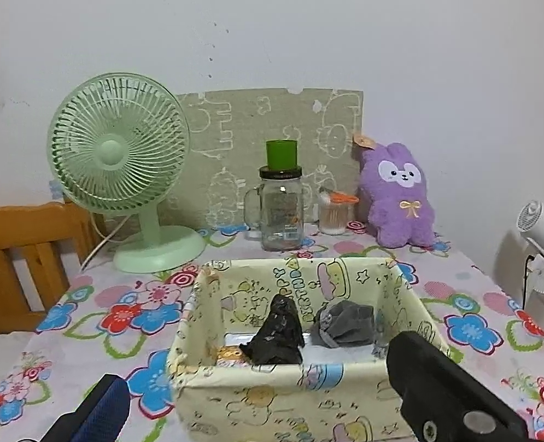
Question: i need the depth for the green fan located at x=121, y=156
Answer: 42.1 centimeters

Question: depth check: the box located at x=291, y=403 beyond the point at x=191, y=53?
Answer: no

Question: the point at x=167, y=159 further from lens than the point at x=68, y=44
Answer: no

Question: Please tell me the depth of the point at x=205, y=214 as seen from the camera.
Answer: 70.3 centimeters

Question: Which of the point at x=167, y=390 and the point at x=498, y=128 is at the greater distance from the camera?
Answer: the point at x=498, y=128

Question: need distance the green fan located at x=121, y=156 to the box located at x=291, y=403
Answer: 37.5 centimeters

